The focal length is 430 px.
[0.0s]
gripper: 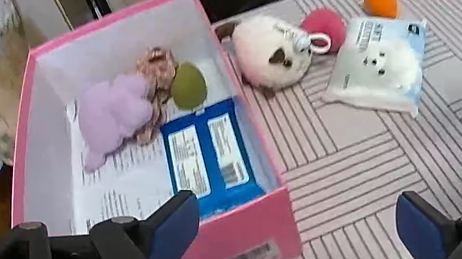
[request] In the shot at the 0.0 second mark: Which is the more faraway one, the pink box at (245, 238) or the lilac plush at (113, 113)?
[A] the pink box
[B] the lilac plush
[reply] [B]
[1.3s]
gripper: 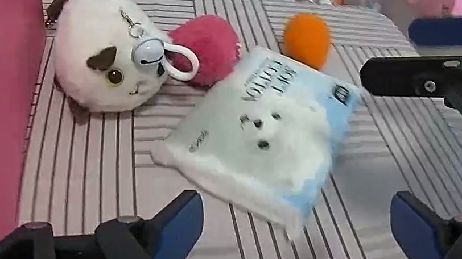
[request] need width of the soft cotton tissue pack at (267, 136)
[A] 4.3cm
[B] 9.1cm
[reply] [B]
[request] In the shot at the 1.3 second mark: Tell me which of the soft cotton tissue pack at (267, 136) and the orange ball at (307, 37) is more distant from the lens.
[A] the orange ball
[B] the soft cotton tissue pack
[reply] [A]
